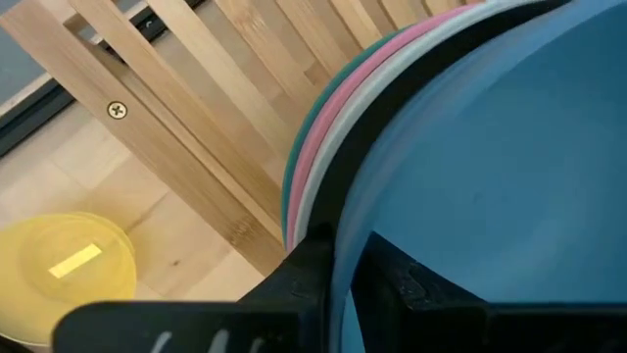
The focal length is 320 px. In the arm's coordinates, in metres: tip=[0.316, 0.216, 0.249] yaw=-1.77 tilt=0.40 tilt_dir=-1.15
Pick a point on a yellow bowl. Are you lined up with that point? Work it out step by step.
Yellow bowl: at (66, 251)
Going straight down, the gripper lands at: (285, 195)
Error right in the picture ≈ -0.177 m
Error up in the picture ≈ -0.072 m
Picture right, in the arm's axes = (cos(yaw), sin(yaw)) = (cos(-1.77), sin(-1.77)) = (-0.198, -0.980)
Picture up, in the arm's axes = (-sin(yaw), cos(yaw)) = (0.980, -0.198)
Move = error right × picture right + error up × picture up = -0.177 × (-0.198, -0.980) + (-0.072) × (0.980, -0.198) = (-0.036, 0.188) m
Goal = tip + move = (0.316, 0.216) + (-0.036, 0.188) = (0.280, 0.404) m
Length of the move = √((-0.036)² + 0.188²) = 0.191 m
Lined up (within 0.02 m)? 0.191 ≥ 0.02, so no
